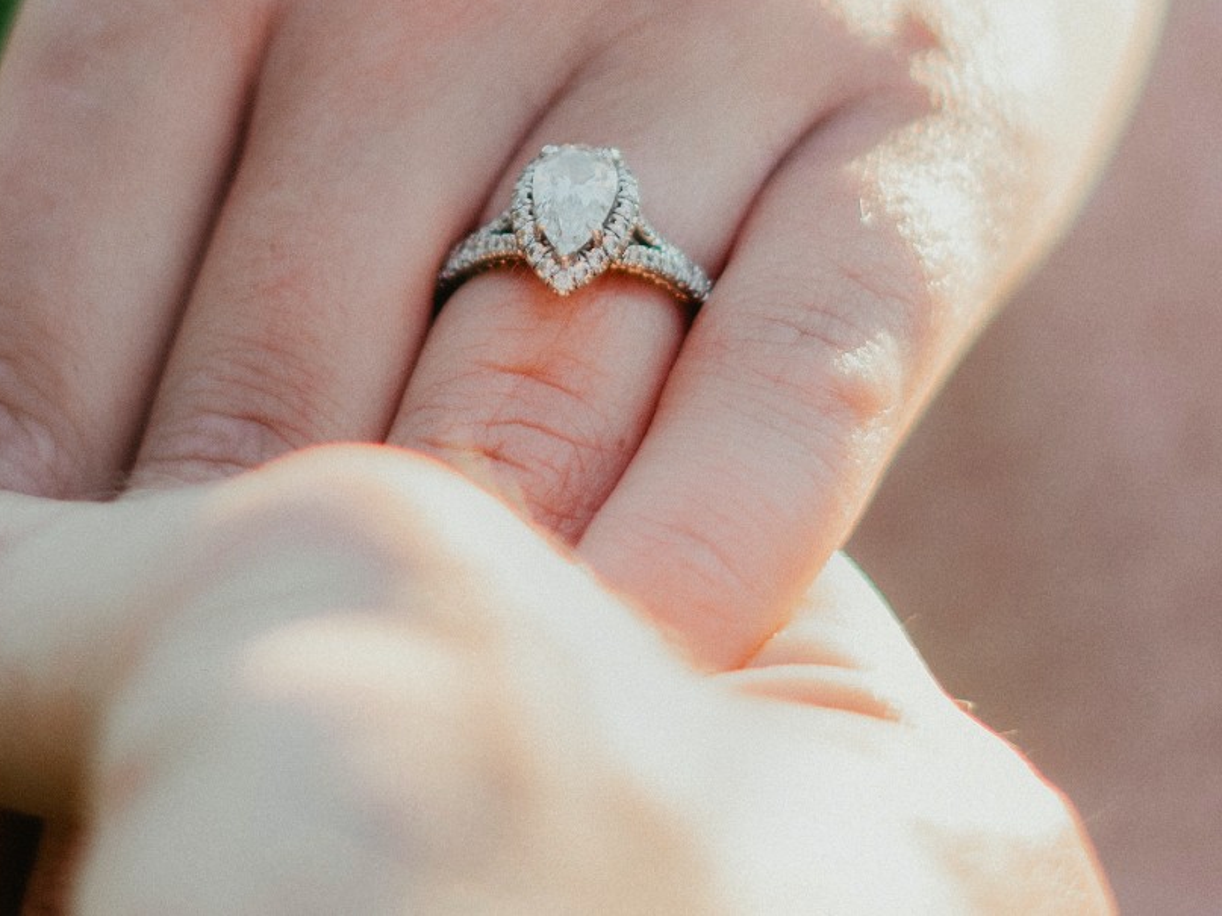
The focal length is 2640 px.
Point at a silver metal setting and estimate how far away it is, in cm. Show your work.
Location: (576, 230)
Opposite edges: (453, 247), (710, 279)
Size in the image = √((710 - 453)² + (279 - 247)²) = 259 px
Physical size ≈ 2.0 cm
Depth = focal length × physical size / size in the image = 2640 × 2.0 / 259 = 20.4 cm
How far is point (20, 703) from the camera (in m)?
0.158
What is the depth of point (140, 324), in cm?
21.1
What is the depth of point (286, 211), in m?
0.208
